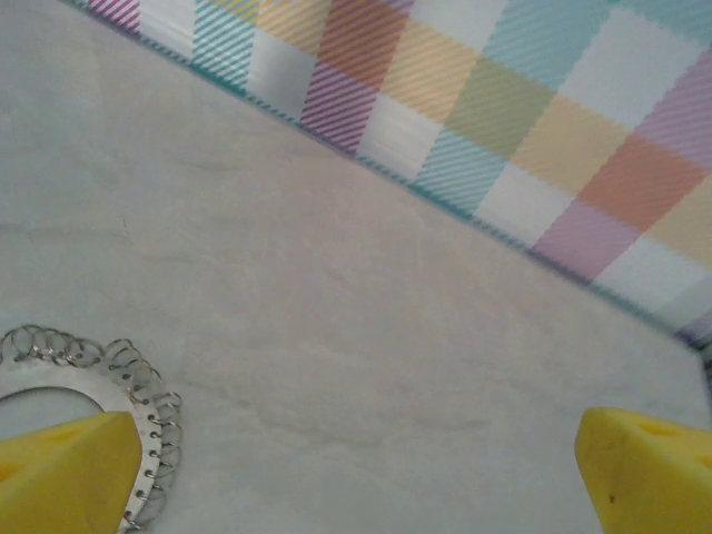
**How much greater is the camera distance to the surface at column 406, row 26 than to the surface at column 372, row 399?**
12.8 cm

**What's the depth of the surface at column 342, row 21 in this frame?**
49.5 cm

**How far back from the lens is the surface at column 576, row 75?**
43.8 cm

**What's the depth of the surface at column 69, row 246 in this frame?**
34.8 cm

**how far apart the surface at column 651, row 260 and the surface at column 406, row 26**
39.6 cm

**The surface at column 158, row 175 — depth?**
43.0 cm

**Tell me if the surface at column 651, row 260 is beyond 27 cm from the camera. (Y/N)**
Y

